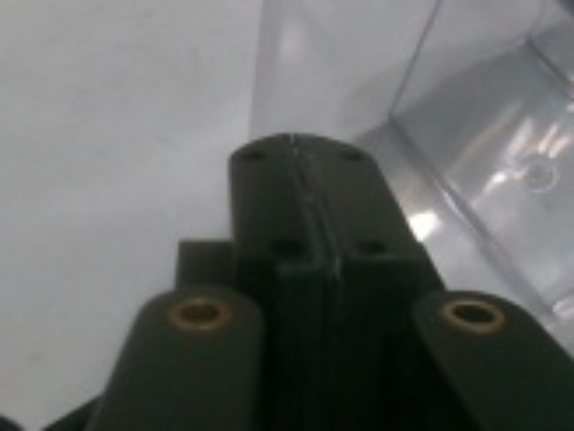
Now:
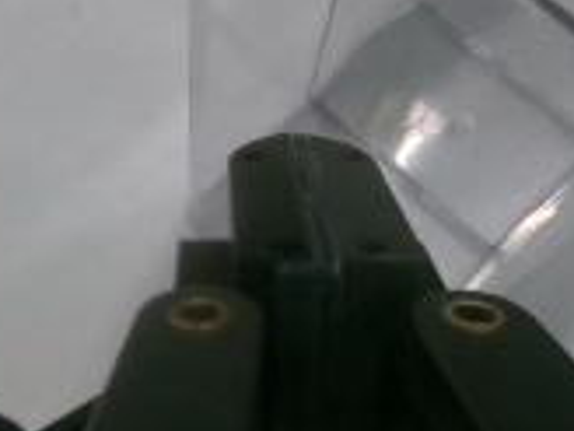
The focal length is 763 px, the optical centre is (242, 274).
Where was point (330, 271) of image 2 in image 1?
on the gripper
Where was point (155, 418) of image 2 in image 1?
on the gripper
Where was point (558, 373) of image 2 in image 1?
on the gripper
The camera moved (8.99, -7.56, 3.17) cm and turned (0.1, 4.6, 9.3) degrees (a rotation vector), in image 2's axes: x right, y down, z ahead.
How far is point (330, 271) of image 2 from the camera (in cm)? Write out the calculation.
In image 1: it moves with the camera, so can't triangulate
Estimated depth ≈ 8.9 cm
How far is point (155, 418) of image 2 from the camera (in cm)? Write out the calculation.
In image 1: it moves with the camera, so can't triangulate
Estimated depth ≈ 6.6 cm
